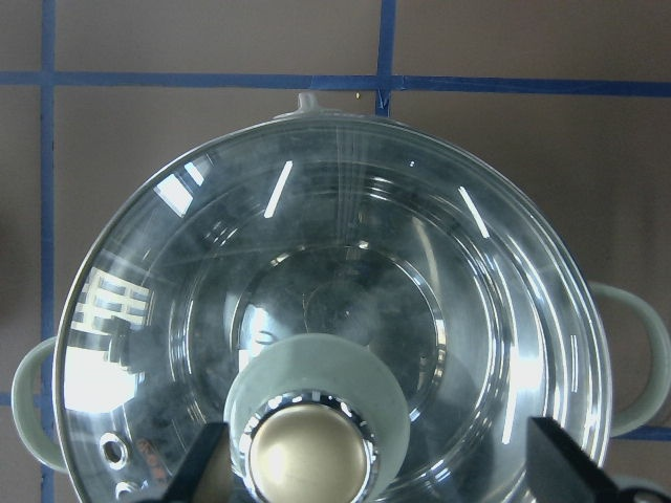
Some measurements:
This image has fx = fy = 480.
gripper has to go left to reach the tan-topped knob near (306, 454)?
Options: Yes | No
Yes
